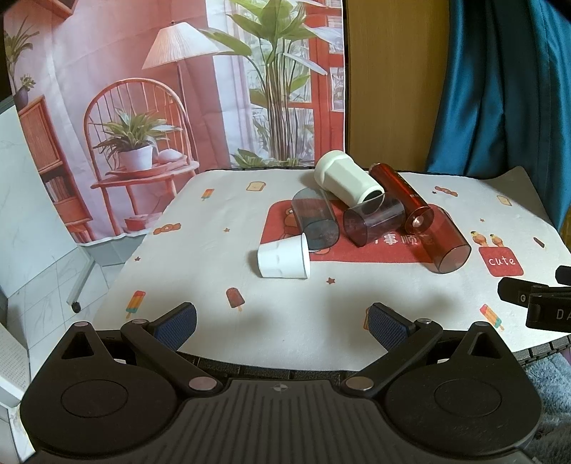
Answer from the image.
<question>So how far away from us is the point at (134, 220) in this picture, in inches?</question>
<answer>Approx. 36.1 inches</answer>
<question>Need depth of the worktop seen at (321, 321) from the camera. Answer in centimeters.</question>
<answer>Approx. 31.8 centimeters</answer>
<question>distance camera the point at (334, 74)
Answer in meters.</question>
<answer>Approx. 0.646 meters</answer>
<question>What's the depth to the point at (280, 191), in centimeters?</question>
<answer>Approx. 56.0 centimeters</answer>
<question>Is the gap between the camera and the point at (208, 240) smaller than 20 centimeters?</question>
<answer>No</answer>
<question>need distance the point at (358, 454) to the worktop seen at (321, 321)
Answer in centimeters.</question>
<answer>Approx. 28.9 centimeters</answer>
